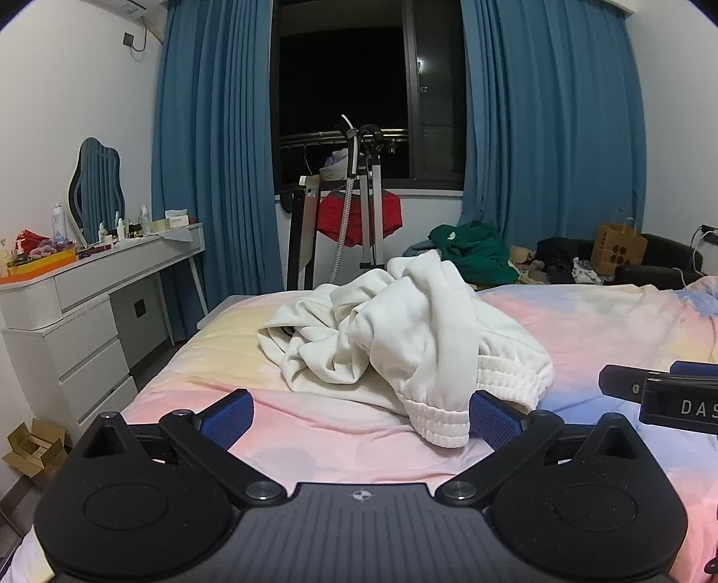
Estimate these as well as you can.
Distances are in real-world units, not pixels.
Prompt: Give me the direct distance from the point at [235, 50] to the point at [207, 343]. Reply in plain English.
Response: Around 196.0 centimetres.

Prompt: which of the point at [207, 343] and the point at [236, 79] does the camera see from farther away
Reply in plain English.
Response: The more distant is the point at [236, 79].

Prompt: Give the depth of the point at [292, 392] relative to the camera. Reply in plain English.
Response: It's about 44.9 centimetres away.

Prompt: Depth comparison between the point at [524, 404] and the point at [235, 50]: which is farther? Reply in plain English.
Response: The point at [235, 50] lies farther out.

